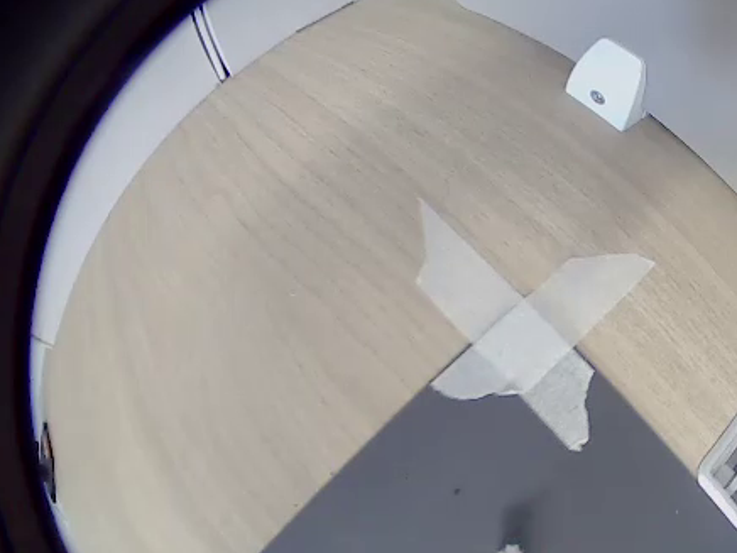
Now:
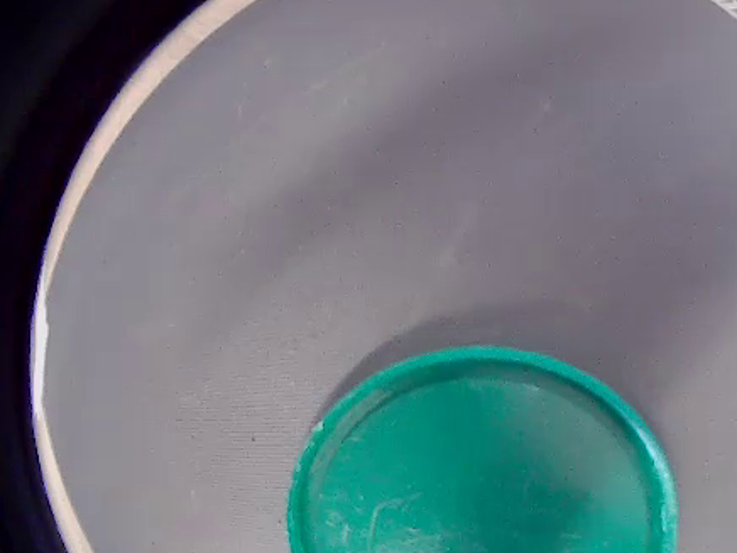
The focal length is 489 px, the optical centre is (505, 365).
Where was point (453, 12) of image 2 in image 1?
out of view
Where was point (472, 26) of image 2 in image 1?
out of view
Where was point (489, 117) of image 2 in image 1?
out of view
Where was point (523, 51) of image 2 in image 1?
out of view
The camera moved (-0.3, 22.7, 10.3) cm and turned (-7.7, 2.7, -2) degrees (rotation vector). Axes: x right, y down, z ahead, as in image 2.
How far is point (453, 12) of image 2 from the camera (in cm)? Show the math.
Match in image 1: out of view, so can't triangulate
Depth by eye: about 9.9 cm
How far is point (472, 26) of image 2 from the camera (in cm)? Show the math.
Match in image 1: out of view, so can't triangulate
Depth by eye: about 10.0 cm
